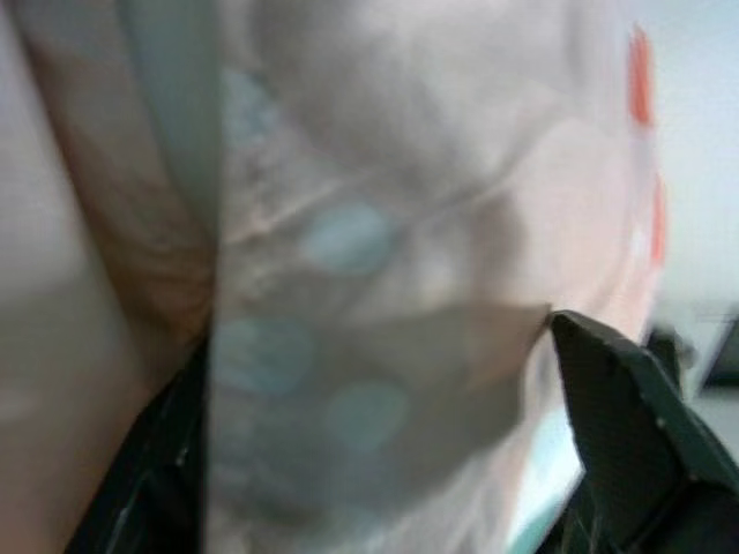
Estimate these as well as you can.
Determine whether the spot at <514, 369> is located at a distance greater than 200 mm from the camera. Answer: No.
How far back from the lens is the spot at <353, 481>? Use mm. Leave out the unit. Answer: 77
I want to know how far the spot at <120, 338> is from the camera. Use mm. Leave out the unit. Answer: 77
